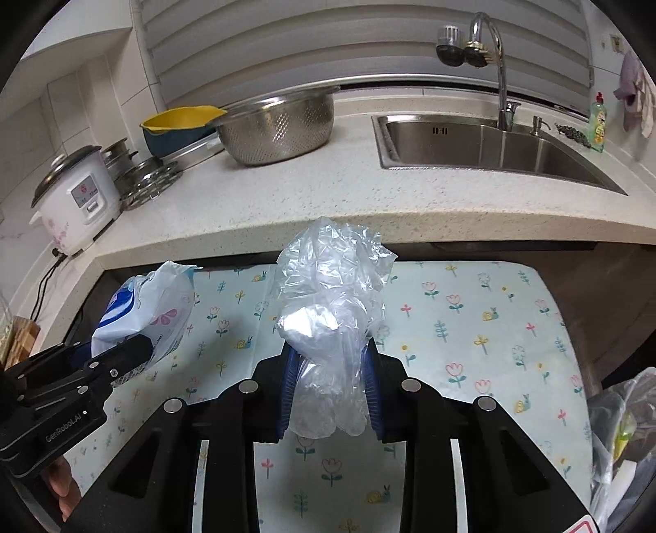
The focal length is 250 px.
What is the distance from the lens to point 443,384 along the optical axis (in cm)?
18.2

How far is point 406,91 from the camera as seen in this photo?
590 mm

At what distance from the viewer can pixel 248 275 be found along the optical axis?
32.8 centimetres

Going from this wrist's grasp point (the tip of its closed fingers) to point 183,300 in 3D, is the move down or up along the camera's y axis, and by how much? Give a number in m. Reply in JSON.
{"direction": "up", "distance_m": 0.021}

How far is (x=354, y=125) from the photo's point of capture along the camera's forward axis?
21.54 inches

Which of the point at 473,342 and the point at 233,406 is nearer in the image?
the point at 233,406

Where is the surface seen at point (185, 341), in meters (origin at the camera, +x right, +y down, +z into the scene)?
(-0.174, 0.080, 0.267)

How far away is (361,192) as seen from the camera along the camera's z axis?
288 millimetres

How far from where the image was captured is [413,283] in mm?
266

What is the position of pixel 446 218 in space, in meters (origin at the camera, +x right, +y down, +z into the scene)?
(0.123, -0.060, 0.243)

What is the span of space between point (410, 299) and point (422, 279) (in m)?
0.03

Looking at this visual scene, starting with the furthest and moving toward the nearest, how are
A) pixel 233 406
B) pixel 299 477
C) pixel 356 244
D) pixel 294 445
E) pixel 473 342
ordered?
1. pixel 473 342
2. pixel 294 445
3. pixel 299 477
4. pixel 356 244
5. pixel 233 406

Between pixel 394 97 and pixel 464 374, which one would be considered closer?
pixel 464 374

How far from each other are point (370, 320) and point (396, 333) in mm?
133

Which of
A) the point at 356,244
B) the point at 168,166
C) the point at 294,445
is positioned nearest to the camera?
the point at 356,244

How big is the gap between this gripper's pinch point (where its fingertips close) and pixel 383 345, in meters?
0.11

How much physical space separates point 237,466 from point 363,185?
0.31 m

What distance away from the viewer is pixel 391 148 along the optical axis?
41.4 centimetres

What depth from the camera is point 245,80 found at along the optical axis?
615 millimetres

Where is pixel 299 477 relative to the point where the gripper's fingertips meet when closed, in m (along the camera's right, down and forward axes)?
(-0.024, 0.118, 0.020)

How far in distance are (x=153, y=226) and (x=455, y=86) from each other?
90.2 centimetres

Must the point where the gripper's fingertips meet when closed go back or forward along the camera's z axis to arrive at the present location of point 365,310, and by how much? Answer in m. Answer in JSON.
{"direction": "back", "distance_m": 0.019}

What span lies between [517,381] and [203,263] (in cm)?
41.4

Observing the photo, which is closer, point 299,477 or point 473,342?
point 299,477

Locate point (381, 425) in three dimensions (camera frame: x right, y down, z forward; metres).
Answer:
(0.015, 0.044, 0.065)

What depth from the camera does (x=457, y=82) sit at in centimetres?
55.0

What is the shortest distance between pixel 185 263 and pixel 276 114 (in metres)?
0.28
